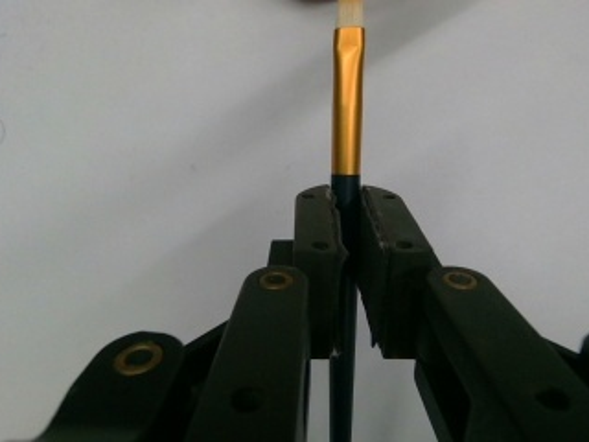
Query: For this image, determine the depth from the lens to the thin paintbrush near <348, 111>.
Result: 8.7 cm
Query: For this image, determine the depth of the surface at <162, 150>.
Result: 16.8 cm
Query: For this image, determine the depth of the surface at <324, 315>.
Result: 7.6 cm
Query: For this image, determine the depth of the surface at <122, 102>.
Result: 17.3 cm
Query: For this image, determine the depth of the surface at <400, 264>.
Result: 7.6 cm
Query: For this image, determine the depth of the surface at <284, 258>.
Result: 9.0 cm
